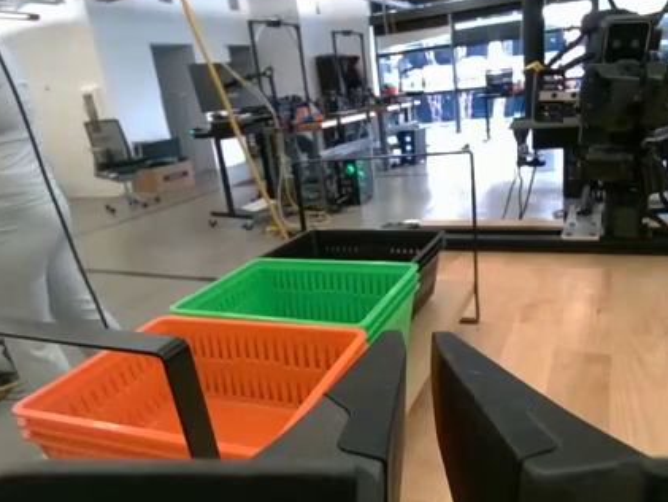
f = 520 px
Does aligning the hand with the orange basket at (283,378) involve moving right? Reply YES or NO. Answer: NO
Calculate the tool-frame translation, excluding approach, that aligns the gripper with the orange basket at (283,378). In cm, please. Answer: Left: 7.3 cm, then down: 13.0 cm
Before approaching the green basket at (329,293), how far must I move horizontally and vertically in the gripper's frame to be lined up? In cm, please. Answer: Left: 5.2 cm, then down: 11.4 cm
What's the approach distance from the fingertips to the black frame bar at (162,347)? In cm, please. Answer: 4.5 cm
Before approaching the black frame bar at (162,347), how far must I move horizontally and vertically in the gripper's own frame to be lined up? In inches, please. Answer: Left: 3.0 in, then down: 0.9 in
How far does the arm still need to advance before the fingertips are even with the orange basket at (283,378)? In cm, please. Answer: 19.8 cm
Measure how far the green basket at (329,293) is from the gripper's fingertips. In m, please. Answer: 0.331 m
